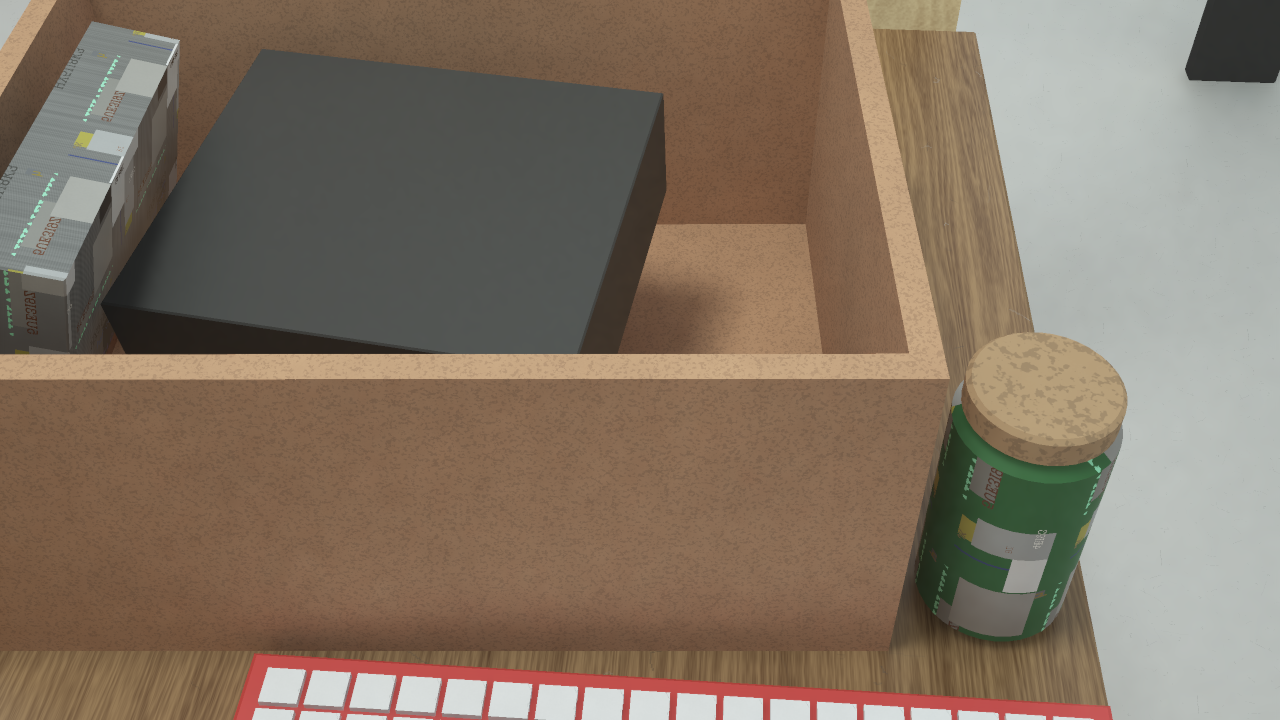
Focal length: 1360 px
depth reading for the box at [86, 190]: 537 millimeters
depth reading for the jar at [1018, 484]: 517 millimeters
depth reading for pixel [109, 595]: 564 millimeters
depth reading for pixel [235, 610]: 571 millimeters
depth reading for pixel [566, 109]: 630 millimeters
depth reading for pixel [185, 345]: 572 millimeters
